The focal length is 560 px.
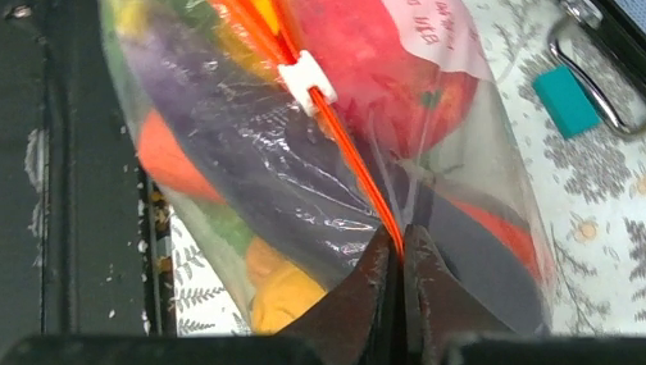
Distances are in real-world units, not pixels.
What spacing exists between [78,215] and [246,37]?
0.838 ft

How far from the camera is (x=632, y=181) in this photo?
358mm

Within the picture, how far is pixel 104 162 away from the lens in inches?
15.54

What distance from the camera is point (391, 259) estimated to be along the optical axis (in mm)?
116

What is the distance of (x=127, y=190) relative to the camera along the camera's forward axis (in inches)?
15.22

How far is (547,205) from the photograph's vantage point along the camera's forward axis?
0.36 metres

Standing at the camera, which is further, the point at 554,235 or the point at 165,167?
the point at 554,235

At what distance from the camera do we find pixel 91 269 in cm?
37.1

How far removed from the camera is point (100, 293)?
1.199 feet

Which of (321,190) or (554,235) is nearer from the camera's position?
(321,190)

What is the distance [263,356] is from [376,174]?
0.375 ft

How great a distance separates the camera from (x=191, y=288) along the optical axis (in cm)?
36.2

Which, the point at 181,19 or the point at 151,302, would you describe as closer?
the point at 181,19

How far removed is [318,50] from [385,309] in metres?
0.10

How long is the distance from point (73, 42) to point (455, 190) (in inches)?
14.19

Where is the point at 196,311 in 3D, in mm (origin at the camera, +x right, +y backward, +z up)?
(-76, -358, -80)

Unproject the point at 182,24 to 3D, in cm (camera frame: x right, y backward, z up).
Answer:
(-4.4, -18.6, 5.1)

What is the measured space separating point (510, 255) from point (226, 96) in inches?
3.88

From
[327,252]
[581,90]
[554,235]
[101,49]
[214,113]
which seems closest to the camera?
[327,252]

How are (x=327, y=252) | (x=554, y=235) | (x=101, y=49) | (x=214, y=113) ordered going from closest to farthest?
(x=327, y=252) < (x=214, y=113) < (x=554, y=235) < (x=101, y=49)

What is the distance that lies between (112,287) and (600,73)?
36.6 centimetres

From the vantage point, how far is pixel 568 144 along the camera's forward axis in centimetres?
37.1

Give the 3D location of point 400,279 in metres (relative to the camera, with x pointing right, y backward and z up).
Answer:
(0.015, -0.108, -0.019)
